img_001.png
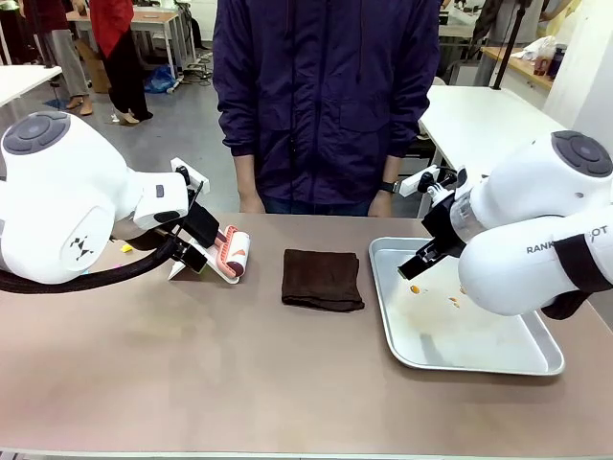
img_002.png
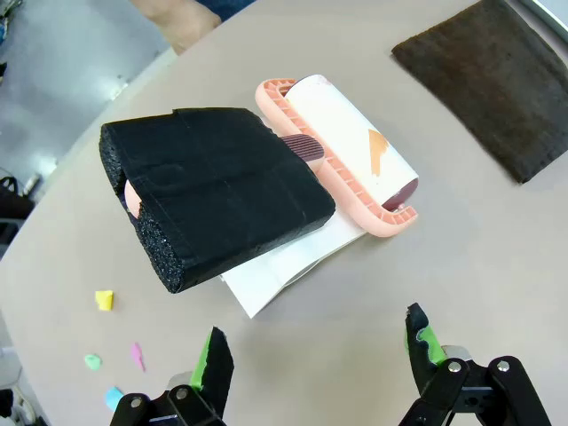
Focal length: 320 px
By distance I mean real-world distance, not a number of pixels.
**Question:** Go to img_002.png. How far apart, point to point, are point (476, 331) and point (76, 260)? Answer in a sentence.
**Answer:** Taking depth into account, point (476, 331) and point (76, 260) are 34.6 cm apart.

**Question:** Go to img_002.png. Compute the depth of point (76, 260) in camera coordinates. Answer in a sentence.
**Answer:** The camera is separated from point (76, 260) by 24.7 cm.

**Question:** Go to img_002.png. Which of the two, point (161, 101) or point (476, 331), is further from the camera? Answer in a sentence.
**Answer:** Measured from the camera, the farther of point (161, 101) and point (476, 331) is point (161, 101).

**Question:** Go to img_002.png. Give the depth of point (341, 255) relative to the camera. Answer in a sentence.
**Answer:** Along the camera's viewing axis, point (341, 255) is 23.8 cm out.

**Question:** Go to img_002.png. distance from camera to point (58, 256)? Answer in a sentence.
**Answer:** Relative to the camera, point (58, 256) sits at a depth of 24.8 cm.

